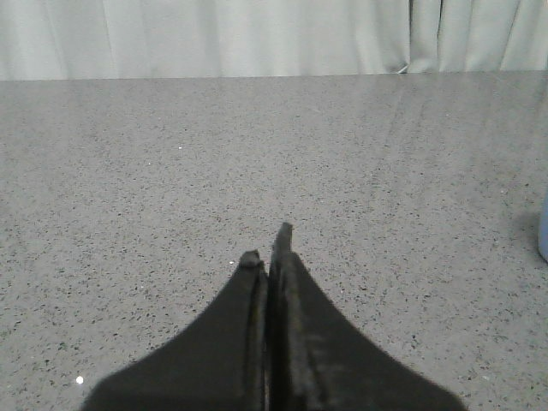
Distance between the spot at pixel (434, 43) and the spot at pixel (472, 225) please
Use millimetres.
477 millimetres.
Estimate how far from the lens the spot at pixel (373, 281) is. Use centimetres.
33.2 centimetres.
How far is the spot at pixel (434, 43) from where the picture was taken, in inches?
29.7 inches.
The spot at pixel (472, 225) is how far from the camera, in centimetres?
39.2 centimetres.
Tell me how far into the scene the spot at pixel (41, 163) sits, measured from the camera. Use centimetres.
49.2 centimetres.
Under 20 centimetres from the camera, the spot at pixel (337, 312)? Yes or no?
Yes.
